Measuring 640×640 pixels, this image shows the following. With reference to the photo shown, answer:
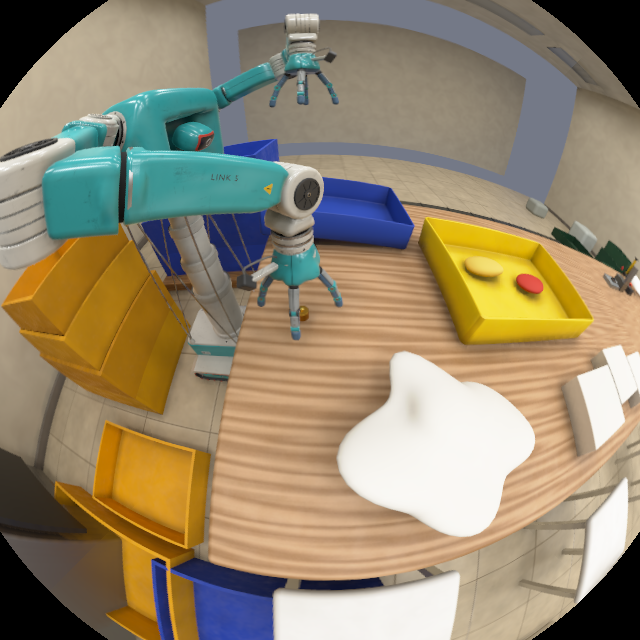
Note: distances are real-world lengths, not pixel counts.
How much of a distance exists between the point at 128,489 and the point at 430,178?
17.906ft

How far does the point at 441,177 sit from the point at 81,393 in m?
6.02

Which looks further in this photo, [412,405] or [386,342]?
[386,342]

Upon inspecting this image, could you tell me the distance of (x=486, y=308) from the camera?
45.5cm

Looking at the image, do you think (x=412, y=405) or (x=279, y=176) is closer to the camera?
(x=279, y=176)

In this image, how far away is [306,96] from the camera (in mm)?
389

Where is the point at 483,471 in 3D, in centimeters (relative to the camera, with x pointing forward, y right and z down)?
(20.0, 21.1, 19.6)

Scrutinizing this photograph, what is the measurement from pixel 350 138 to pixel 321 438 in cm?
764.9

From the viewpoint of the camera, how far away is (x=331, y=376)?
14.69 inches

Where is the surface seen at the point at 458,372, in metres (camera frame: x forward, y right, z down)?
(0.367, 0.256, 0.097)

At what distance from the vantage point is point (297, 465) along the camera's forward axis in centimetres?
28.5

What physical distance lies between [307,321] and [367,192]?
57.4 centimetres

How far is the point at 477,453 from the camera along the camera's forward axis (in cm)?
21.1

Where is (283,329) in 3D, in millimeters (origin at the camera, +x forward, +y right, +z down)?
(432, -69, 18)

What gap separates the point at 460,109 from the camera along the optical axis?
400.0cm

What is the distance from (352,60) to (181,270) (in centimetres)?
717.1

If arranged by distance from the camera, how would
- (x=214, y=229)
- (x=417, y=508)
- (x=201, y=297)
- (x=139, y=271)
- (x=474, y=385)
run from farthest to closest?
(x=214, y=229) > (x=139, y=271) > (x=201, y=297) > (x=474, y=385) > (x=417, y=508)

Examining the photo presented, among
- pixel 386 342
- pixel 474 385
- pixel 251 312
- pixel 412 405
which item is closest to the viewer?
pixel 412 405

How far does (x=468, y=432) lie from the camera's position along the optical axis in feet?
0.72

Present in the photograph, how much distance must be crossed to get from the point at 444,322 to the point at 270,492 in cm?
44.6

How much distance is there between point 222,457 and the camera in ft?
0.94

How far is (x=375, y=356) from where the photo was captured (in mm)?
394

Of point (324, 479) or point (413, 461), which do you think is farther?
point (324, 479)
